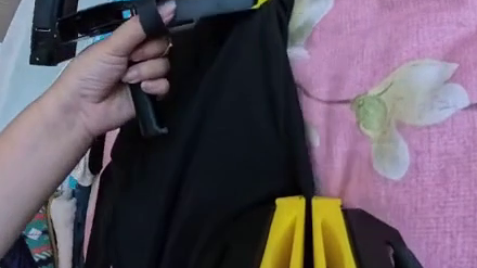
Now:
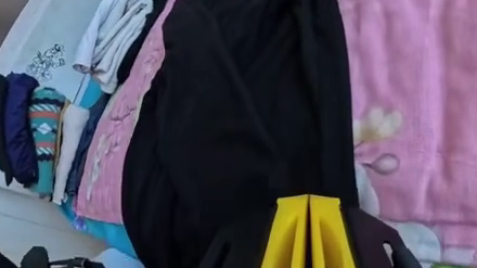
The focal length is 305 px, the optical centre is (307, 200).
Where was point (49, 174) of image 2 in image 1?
out of view
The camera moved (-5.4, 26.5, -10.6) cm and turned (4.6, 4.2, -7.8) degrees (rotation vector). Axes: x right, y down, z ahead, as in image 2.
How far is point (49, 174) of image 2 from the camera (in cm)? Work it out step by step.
In image 1: out of view, so can't triangulate
Depth ≈ 78.3 cm
